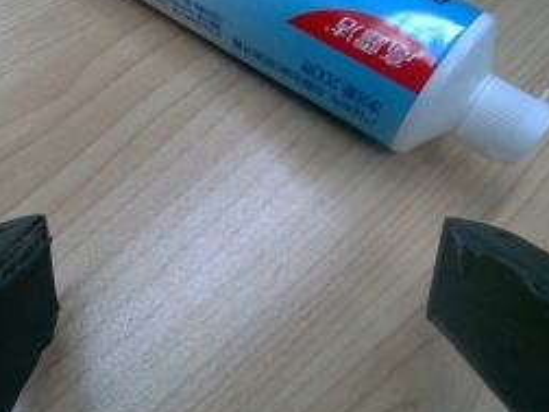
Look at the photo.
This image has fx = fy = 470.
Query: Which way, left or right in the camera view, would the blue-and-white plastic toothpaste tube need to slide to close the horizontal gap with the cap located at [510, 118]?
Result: Right.
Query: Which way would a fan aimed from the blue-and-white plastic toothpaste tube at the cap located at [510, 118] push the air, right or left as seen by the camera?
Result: Right.
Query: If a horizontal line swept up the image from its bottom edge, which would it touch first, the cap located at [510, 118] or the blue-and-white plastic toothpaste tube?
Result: The cap.
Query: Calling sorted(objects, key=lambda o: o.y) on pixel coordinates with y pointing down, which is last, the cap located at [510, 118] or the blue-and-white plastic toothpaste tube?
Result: The cap.
